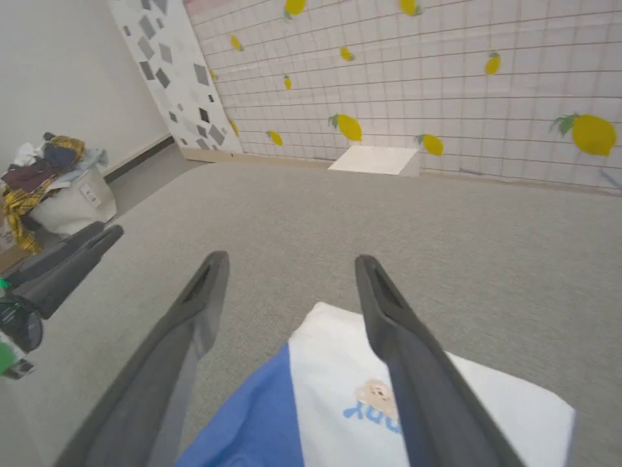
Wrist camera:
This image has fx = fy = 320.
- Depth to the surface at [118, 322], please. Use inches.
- Approximately 13.8 in
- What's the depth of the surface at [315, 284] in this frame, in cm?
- Approximately 31.9 cm
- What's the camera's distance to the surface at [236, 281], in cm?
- Approximately 35.0 cm
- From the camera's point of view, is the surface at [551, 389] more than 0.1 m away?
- Yes
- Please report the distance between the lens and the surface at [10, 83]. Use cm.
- Approximately 132.1 cm
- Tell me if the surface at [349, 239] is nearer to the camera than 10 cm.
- No
